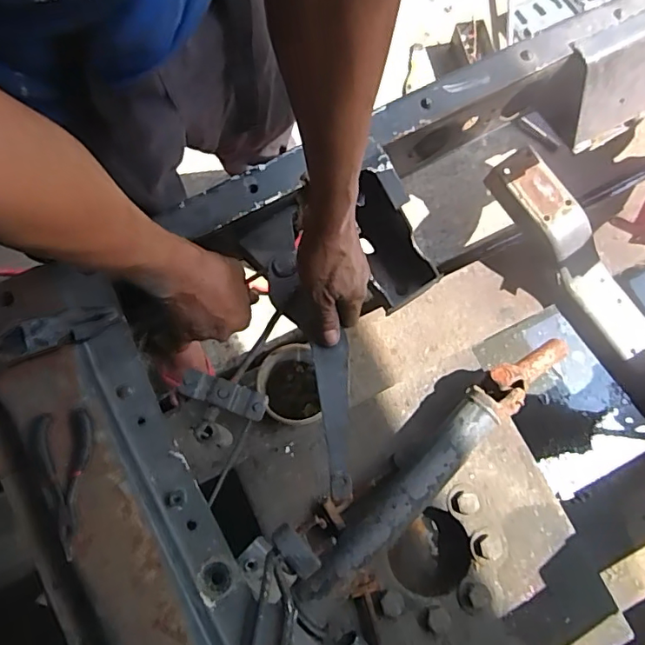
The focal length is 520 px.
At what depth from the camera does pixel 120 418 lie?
48.9 centimetres

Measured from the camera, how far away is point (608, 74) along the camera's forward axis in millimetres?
626

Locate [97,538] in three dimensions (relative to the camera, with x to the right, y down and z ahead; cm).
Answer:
(-18.7, 18.0, 43.6)

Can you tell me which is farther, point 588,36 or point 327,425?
point 588,36

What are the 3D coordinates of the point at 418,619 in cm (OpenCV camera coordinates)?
(14.6, 45.0, 79.8)

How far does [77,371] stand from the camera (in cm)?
47.4

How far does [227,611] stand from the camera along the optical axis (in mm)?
446

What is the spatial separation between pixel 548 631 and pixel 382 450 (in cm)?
36.6

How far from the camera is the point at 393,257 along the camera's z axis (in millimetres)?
613

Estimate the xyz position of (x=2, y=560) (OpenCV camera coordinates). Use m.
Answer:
(-0.487, 0.361, 0.797)

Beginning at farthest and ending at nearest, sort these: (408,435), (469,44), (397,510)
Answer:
(469,44), (408,435), (397,510)

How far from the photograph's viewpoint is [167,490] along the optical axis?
0.47 meters

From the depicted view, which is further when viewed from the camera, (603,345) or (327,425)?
(603,345)

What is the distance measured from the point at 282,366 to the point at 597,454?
0.81m

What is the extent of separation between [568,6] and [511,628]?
143.2cm

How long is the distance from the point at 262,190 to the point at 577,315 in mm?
590

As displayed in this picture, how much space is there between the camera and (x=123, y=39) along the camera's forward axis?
0.40 meters

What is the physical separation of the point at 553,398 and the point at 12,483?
1147 mm

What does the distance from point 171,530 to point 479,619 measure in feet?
1.87

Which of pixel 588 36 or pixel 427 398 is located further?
pixel 427 398

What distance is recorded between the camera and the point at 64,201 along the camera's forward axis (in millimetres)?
339

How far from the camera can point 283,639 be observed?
1.431 ft

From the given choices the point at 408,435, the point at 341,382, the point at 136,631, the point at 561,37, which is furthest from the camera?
the point at 408,435
